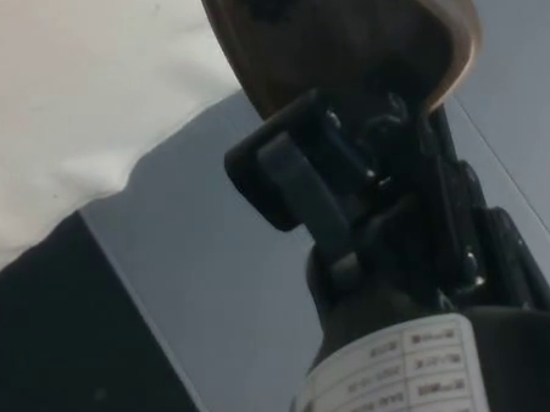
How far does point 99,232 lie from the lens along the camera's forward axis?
1.634 metres

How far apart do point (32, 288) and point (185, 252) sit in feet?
1.009

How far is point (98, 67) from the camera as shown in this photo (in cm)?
61.5

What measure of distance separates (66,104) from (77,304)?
0.969 meters

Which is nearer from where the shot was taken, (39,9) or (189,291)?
(39,9)

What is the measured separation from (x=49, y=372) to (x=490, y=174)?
0.908m

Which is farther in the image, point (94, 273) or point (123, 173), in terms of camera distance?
point (94, 273)

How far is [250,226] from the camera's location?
1.506 m

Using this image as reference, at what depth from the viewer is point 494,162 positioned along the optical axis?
51.14 inches

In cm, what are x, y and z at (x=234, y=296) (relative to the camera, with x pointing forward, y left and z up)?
(154.9, 8.4, -19.0)

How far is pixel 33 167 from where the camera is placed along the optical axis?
0.735 m

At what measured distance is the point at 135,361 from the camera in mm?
1568

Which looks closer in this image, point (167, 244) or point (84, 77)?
point (84, 77)

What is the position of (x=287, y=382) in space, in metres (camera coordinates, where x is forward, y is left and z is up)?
(1.535, -0.025, -0.364)

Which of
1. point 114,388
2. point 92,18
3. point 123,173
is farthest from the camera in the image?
point 114,388

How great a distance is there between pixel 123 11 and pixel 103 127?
0.680 feet

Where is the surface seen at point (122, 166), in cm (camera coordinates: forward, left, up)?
(88.3, 17.9, 4.7)

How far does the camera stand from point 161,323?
1618 mm

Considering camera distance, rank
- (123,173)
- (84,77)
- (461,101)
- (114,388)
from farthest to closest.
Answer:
(114,388)
(461,101)
(123,173)
(84,77)

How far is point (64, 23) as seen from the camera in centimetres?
52.4

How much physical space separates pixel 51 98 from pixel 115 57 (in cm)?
6.1

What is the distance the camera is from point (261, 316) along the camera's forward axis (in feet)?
5.033

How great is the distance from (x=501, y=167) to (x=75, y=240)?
2.939 ft
